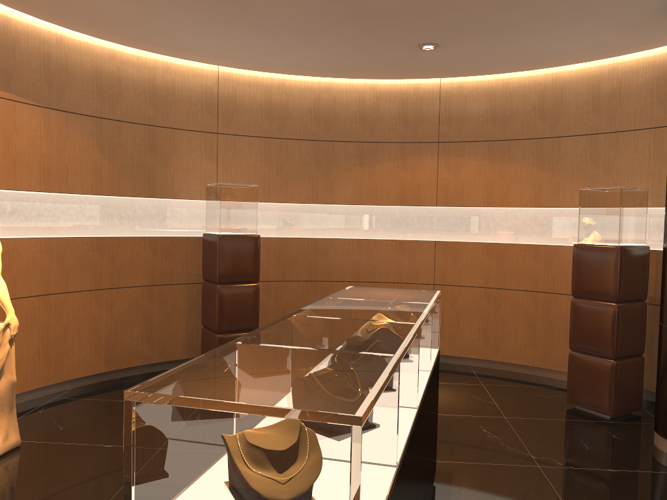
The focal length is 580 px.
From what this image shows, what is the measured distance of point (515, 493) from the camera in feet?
11.7

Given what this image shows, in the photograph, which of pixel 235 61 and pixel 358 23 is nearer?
pixel 358 23

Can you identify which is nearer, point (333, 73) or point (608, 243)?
point (608, 243)

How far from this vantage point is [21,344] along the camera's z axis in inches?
196

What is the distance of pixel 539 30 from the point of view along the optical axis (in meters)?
4.90

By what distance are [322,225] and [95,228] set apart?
8.26 feet

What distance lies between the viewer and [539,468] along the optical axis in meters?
3.94

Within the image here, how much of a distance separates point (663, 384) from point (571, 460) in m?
0.94

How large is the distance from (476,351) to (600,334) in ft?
6.07

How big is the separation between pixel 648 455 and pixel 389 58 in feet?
13.7

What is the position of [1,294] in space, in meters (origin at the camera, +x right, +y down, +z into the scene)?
(-2.28, 0.31, 3.97)

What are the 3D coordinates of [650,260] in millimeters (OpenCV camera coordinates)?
(3006, 96, 5479)

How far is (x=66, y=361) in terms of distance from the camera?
17.7 ft

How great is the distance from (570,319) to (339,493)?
177 inches

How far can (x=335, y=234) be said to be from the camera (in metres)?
6.89

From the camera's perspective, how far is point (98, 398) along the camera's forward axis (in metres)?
5.23

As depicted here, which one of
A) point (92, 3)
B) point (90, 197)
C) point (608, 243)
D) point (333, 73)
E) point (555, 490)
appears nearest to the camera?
point (555, 490)

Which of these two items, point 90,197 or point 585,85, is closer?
point 90,197

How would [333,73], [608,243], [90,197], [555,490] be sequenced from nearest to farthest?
[555,490] → [608,243] → [90,197] → [333,73]

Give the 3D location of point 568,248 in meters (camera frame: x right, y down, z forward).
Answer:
(2.47, -0.02, 6.08)

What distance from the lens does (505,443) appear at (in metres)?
4.37

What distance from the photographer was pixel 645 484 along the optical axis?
3.73 m

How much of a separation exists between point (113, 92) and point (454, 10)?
3328 millimetres
